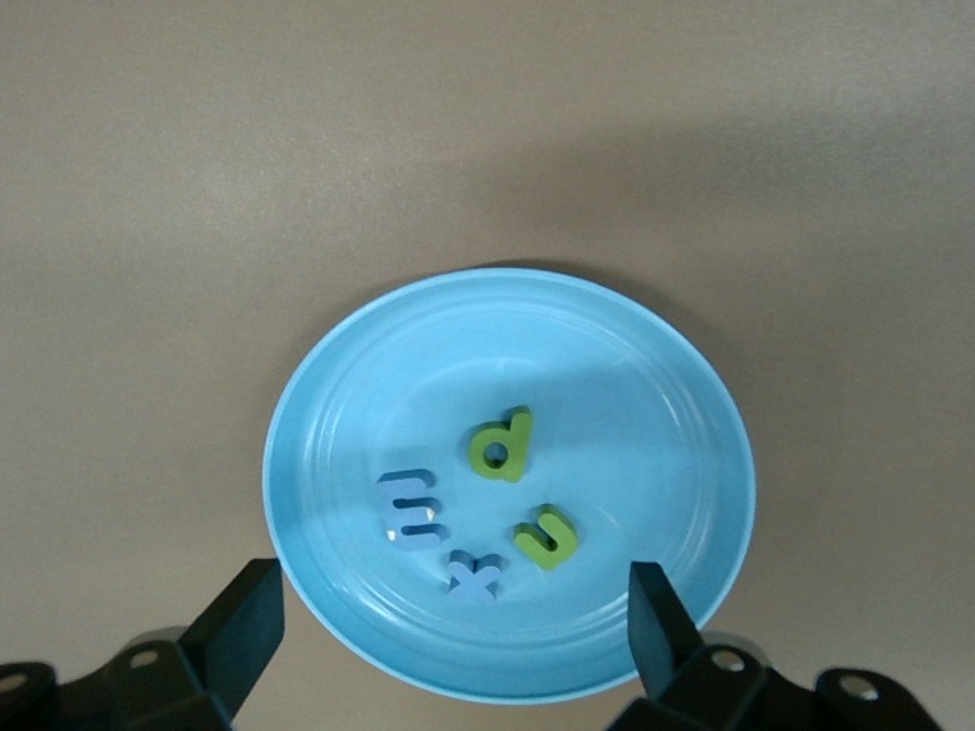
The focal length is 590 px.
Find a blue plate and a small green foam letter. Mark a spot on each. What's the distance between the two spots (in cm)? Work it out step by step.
Blue plate: pixel (637, 450), depth ~ 25.1 cm
Small green foam letter: pixel (498, 445), depth ~ 25.2 cm
Offset across the image ~ 5.9 cm
Depth offset = 25.2 - 25.1 = 0.1 cm
Straight-line distance = sqrt(offset across the image**2 + depth offset**2) = sqrt(5.9**2 + 0.1**2) = 5.9 cm
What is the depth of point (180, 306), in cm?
24.9
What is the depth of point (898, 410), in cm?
24.6
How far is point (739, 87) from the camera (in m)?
0.213
